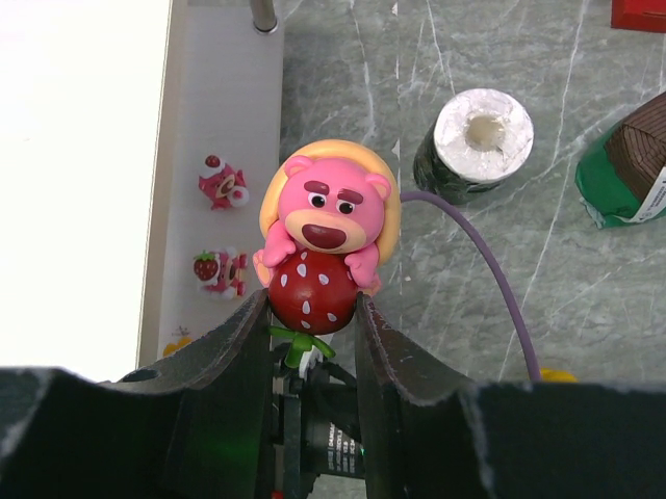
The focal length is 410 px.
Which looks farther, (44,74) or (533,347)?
(533,347)

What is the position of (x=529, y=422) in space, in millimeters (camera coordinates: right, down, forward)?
(15, 13, 32)

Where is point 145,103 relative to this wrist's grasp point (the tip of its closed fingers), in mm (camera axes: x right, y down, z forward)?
(-64, -73, 2)

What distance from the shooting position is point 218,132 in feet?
1.464

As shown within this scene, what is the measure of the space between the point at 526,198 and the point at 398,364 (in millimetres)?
488

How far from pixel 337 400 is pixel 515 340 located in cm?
31.2

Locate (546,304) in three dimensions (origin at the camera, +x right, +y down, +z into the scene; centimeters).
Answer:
(25.8, 6.2, 48.6)

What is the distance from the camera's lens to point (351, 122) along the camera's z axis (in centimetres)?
51.7

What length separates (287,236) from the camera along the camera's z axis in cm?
15.4

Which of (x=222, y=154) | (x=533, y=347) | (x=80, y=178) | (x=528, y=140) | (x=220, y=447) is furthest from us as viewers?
(x=533, y=347)

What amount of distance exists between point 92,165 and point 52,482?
0.140 meters

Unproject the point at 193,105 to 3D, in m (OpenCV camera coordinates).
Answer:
(-0.154, -0.163, 0.451)

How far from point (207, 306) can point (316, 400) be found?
0.689 ft

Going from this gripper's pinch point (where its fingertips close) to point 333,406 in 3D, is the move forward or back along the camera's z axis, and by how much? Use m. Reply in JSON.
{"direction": "forward", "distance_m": 0.101}

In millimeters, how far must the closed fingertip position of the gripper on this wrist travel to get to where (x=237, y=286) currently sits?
289

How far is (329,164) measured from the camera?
5.99 inches

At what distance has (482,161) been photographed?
0.402 metres

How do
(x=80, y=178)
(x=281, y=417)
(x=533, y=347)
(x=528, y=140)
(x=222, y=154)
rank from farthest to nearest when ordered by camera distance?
(x=533, y=347) > (x=222, y=154) > (x=528, y=140) > (x=281, y=417) > (x=80, y=178)

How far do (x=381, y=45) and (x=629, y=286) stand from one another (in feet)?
1.420

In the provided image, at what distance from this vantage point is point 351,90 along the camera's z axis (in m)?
0.523

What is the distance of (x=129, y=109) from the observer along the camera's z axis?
151mm

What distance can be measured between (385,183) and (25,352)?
140mm

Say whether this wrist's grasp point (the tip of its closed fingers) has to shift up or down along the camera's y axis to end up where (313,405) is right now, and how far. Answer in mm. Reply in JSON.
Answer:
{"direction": "down", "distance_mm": 77}

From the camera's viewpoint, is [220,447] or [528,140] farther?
[528,140]

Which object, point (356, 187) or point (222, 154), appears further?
point (222, 154)

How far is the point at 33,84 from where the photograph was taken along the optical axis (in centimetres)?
15.3

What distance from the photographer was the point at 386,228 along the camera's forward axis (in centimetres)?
16.0
